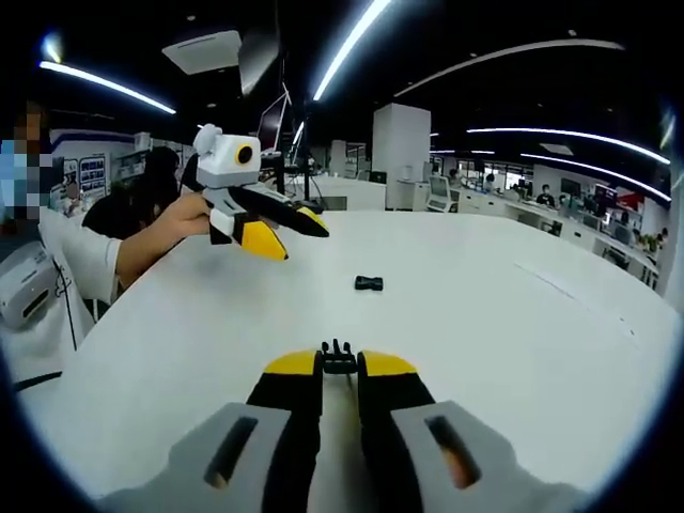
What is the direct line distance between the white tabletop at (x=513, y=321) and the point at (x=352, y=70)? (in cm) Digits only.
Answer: 441.5
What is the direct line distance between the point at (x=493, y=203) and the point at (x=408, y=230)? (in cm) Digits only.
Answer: 253.9
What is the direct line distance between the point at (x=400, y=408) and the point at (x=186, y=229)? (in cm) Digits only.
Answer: 31.1
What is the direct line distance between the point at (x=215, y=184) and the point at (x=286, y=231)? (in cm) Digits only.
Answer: 21.6
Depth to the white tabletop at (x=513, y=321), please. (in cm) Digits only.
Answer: 16.6
